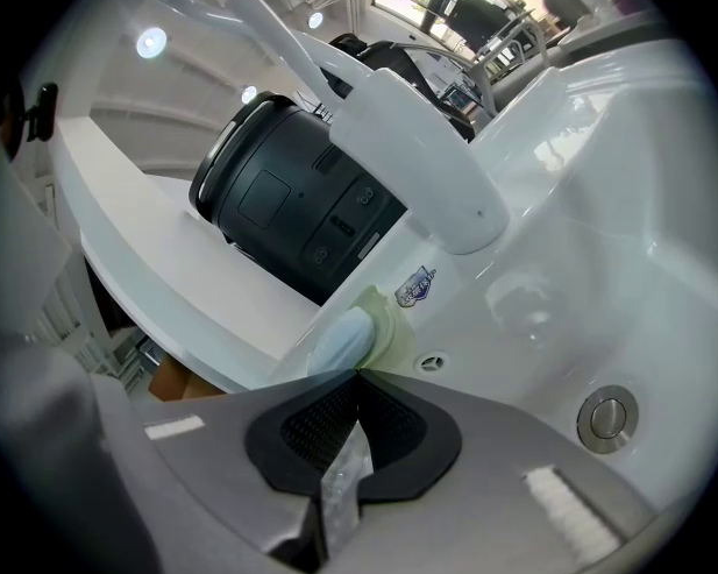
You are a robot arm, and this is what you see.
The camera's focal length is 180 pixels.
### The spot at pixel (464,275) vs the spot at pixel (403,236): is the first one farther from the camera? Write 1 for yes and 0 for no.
0

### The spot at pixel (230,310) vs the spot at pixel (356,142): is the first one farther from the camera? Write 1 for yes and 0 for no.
1

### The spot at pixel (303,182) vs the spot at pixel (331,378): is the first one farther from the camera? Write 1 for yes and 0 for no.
1

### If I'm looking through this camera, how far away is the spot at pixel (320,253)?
Around 20.8 inches

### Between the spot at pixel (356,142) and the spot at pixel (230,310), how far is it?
Around 15.3 inches

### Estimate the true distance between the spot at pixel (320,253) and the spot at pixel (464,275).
Around 18.7 inches

